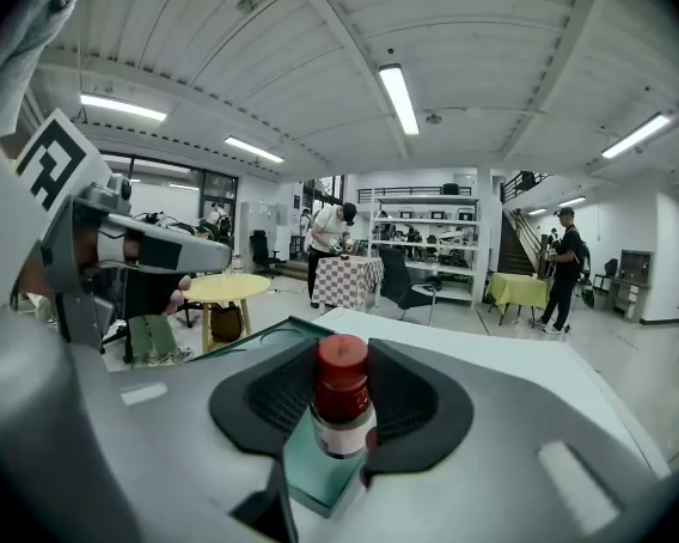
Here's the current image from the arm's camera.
* **depth at the spot at pixel (433, 166) (m):** 3.07
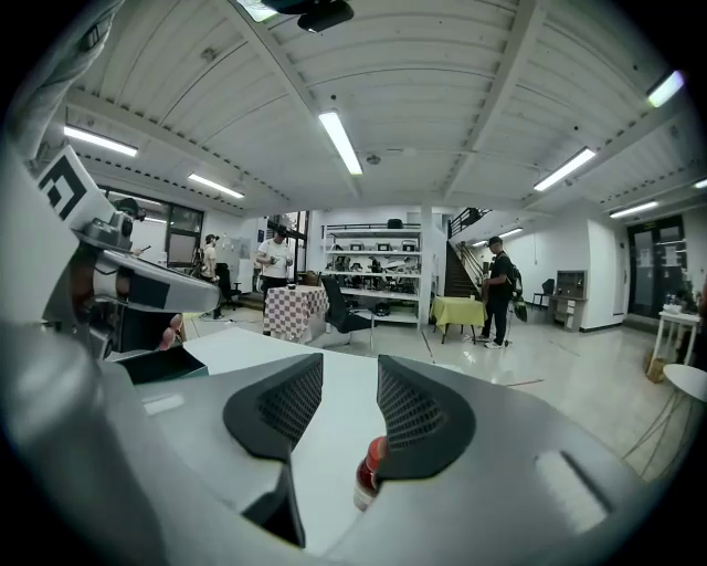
* **depth at the spot at pixel (489, 208) (m):** 2.94
